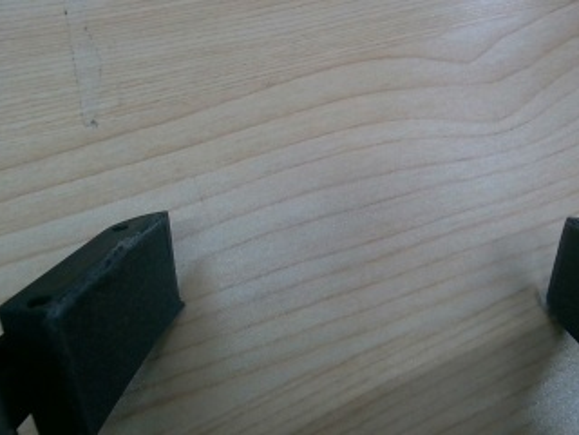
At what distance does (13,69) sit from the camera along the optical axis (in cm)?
13.7

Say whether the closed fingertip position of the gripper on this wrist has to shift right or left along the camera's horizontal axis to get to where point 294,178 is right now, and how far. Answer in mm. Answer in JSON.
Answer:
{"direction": "left", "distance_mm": 19}

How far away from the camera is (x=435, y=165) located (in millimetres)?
113

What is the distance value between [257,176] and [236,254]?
24mm

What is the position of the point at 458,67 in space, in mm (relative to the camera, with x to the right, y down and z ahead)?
(57, -50, 127)

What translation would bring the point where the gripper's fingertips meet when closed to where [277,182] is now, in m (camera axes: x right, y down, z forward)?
(-0.023, -0.018, 0.002)

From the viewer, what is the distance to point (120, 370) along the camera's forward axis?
0.071m

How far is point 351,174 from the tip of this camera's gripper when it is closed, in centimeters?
2.0

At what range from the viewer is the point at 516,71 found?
12.5 cm

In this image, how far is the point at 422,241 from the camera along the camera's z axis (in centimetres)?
10.3

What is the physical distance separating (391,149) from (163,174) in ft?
0.221

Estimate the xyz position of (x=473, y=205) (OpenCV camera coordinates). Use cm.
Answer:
(5.2, -0.3, 10.6)

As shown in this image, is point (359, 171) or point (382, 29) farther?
point (382, 29)

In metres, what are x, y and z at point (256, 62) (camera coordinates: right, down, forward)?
(-0.011, -0.052, 0.133)

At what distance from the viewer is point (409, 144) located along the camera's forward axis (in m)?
0.116

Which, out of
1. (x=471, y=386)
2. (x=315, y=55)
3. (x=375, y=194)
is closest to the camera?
(x=471, y=386)

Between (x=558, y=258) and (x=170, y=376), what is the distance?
9.2 centimetres

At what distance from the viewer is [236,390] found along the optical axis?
0.092m

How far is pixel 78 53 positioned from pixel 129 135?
0.131 feet

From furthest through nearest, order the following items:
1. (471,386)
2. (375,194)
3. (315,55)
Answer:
(315,55) → (375,194) → (471,386)

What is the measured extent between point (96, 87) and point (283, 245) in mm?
82

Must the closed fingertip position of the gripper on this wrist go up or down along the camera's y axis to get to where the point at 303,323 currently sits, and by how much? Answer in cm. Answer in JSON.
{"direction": "down", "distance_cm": 1.9}

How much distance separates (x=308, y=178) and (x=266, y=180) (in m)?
0.012

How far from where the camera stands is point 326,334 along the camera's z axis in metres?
0.096

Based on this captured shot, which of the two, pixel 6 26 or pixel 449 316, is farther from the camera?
pixel 6 26

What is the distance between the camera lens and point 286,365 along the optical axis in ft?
0.307

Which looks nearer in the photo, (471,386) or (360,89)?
(471,386)
